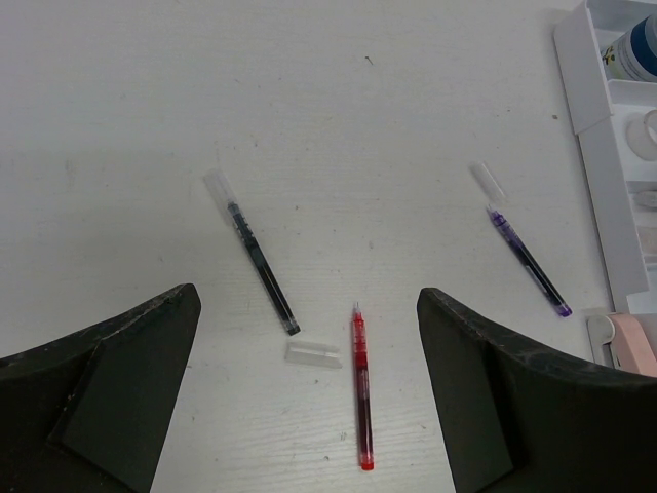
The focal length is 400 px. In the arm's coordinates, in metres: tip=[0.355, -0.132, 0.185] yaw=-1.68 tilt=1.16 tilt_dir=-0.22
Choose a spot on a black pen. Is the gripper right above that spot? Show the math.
Black pen: pixel (260, 267)
Going straight down, the gripper lands at: (258, 327)
Offset right in the picture ≈ -0.002 m
Offset up in the picture ≈ 0.045 m
Picture right, in the arm's axes = (cos(yaw), sin(yaw)) = (cos(-1.68), sin(-1.68)) = (-0.109, -0.994)
Picture up, in the arm's axes = (-sin(yaw), cos(yaw)) = (0.994, -0.109)
Move = offset right × picture right + offset up × picture up = -0.002 × (-0.109, -0.994) + 0.045 × (0.994, -0.109) = (0.045, -0.003) m
Target = tip + move = (0.355, -0.132) + (0.045, -0.003) = (0.400, -0.135) m
Distance to move = √(0.045² + (-0.003)²) = 0.045 m
Lined up (within 0.02 m)? 0.045 ≥ 0.02, so no
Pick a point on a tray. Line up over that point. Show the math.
Tray: pixel (606, 205)
Going straight down, the gripper lands at: (258, 327)
Offset right in the picture ≈ 0.325 m
Offset up in the picture ≈ 0.121 m
Picture right, in the arm's axes = (cos(yaw), sin(yaw)) = (cos(-1.68), sin(-1.68)) = (-0.109, -0.994)
Picture up, in the arm's axes = (-sin(yaw), cos(yaw)) = (0.994, -0.109)
Move = offset right × picture right + offset up × picture up = 0.325 × (-0.109, -0.994) + 0.121 × (0.994, -0.109) = (0.085, -0.336) m
Target = tip + move = (0.355, -0.132) + (0.085, -0.336) = (0.440, -0.468) m
Distance to move = √(0.085² + (-0.336)²) = 0.347 m
Lined up before the move (within 0.02 m)? 0.347 ≥ 0.02, so no
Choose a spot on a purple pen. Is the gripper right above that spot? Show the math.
Purple pen: pixel (525, 259)
Going straight down, the gripper lands at: (258, 327)
Offset right in the picture ≈ 0.237 m
Offset up in the picture ≈ 0.066 m
Picture right, in the arm's axes = (cos(yaw), sin(yaw)) = (cos(-1.68), sin(-1.68)) = (-0.109, -0.994)
Picture up, in the arm's axes = (-sin(yaw), cos(yaw)) = (0.994, -0.109)
Move = offset right × picture right + offset up × picture up = 0.237 × (-0.109, -0.994) + 0.066 × (0.994, -0.109) = (0.040, -0.243) m
Target = tip + move = (0.355, -0.132) + (0.040, -0.243) = (0.395, -0.375) m
Distance to move = √(0.040² + (-0.243)²) = 0.246 m
Lined up (within 0.02 m)? 0.246 ≥ 0.02, so no
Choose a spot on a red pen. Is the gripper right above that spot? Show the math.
Red pen: pixel (362, 389)
Going straight down, the gripper lands at: (258, 327)
Offset right in the picture ≈ 0.081 m
Offset up in the picture ≈ -0.045 m
Picture right, in the arm's axes = (cos(yaw), sin(yaw)) = (cos(-1.68), sin(-1.68)) = (-0.109, -0.994)
Picture up, in the arm's axes = (-sin(yaw), cos(yaw)) = (0.994, -0.109)
Move = offset right × picture right + offset up × picture up = 0.081 × (-0.109, -0.994) + (-0.045) × (0.994, -0.109) = (-0.054, -0.076) m
Target = tip + move = (0.355, -0.132) + (-0.054, -0.076) = (0.301, -0.208) m
Distance to move = √((-0.054)² + (-0.076)²) = 0.093 m
Lined up (within 0.02 m)? 0.093 ≥ 0.02, so no
